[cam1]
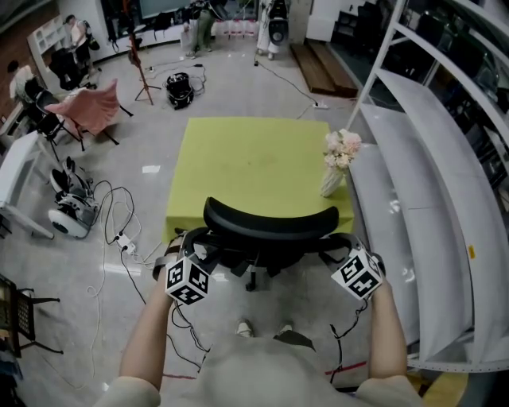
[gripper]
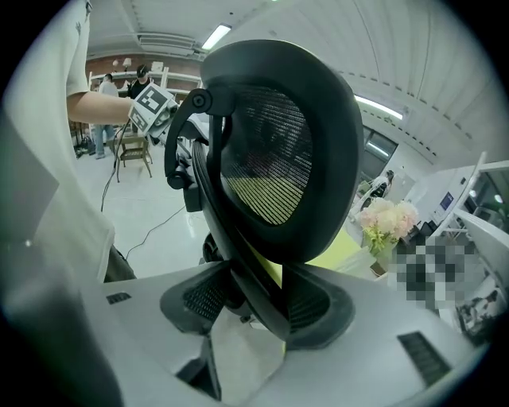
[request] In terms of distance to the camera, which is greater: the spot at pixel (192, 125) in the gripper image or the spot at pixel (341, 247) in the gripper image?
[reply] The spot at pixel (341, 247) in the gripper image
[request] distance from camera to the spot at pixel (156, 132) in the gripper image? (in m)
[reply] ~0.198 metres
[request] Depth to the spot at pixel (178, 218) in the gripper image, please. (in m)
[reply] ~1.256 metres
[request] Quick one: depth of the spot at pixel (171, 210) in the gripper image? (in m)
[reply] ~1.297 metres
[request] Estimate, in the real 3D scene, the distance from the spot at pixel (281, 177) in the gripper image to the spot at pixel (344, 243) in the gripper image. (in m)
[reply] ~0.758 metres
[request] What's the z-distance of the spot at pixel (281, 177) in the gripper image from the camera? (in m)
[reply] ~0.104 metres
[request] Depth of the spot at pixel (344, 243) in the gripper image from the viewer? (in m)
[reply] ~0.606 metres
